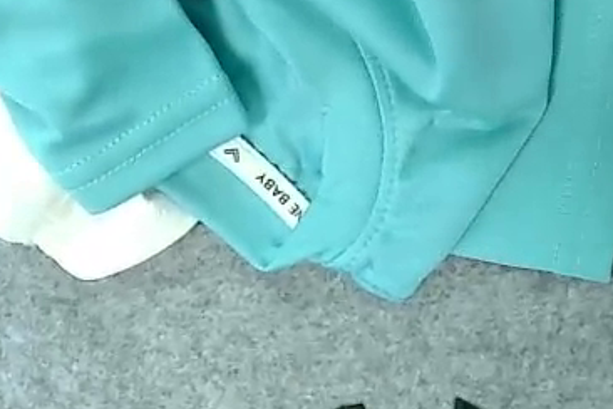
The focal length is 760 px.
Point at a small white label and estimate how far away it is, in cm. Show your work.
Location: (236, 155)
Opposite edges: (225, 144), (302, 216)
Apparent size = √((302 - 225)² + (216 - 144)²) = 105 px
Physical size ≈ 3.2 cm
Depth = focal length · physical size / apparent size = 760 · 3.2 / 105 = 23.2 cm
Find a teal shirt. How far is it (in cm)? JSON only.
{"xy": [444, 66], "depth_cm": 19.8}
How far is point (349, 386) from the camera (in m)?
0.25
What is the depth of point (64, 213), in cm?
23.0
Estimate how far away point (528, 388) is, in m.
0.24
